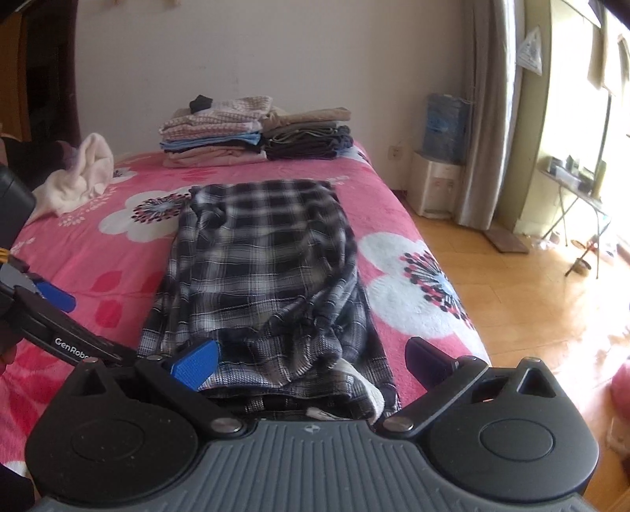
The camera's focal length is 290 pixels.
| straight-line distance the point at <141, 91> to the point at <208, 203> (metres) | 1.60 |
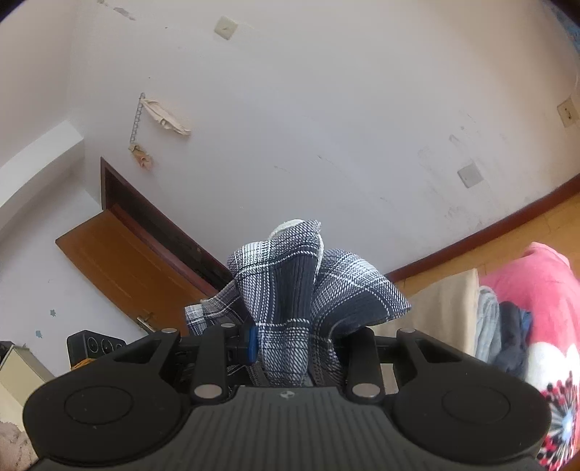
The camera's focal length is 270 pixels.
| straight-line distance the point at <106, 147> to the point at <256, 236> (metres) | 1.32 |
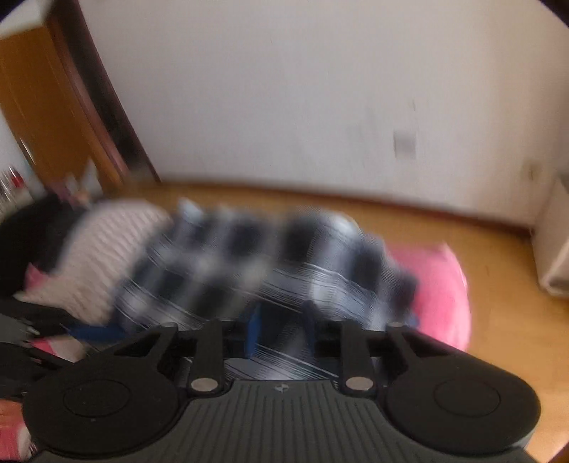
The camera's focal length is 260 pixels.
| straight-line distance the point at <338, 177> to the point at <452, 153> (metres) | 0.48 |
